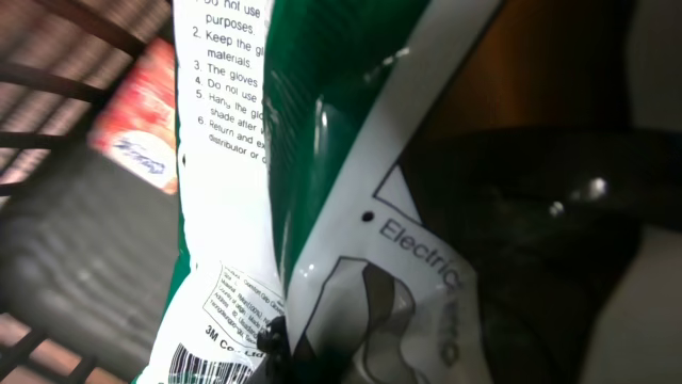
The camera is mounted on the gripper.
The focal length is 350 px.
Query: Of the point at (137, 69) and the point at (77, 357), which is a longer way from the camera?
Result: the point at (77, 357)
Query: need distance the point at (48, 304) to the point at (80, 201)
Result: 74 mm
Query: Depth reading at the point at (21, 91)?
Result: 151 mm
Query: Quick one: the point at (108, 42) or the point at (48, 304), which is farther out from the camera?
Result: the point at (48, 304)
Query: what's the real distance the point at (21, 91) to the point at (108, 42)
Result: 43 mm
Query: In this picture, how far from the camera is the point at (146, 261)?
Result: 235 mm
